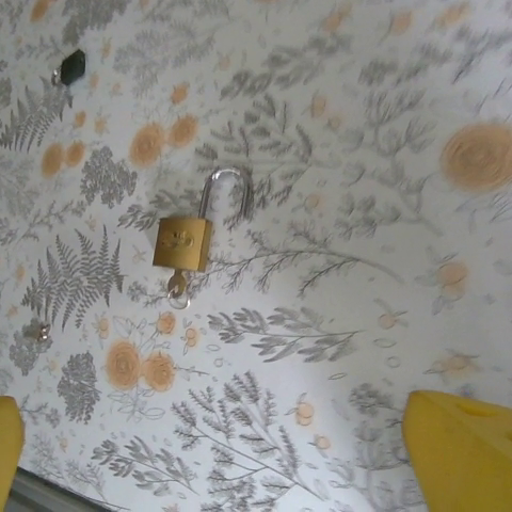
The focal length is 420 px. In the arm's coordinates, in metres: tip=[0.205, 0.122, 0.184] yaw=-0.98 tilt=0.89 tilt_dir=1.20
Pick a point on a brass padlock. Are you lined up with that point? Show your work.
Brass padlock: at (184, 241)
Where the gripper would land if lowered straight down: (392, 380)
Error right in the picture: about -0.131 m
Error up in the picture: about 0.100 m
Picture right, in the arm's axes = (cos(yaw), sin(yaw)) = (cos(-0.98), sin(-0.98)) = (0.557, -0.830)
Picture up, in the arm's axes = (-sin(yaw), cos(yaw)) = (0.830, 0.557)
Move = error right * picture right + error up * picture up = -0.131 * (0.557, -0.830) + 0.100 * (0.830, 0.557) = (0.010, 0.164) m
Target = tip + move = (0.205, 0.122) + (0.010, 0.164) = (0.215, 0.286) m
Length of the move = sqrt(0.010^2 + 0.164^2) = 0.164 m
Lined up (within 0.02 m)? 0.164 >= 0.02, so no
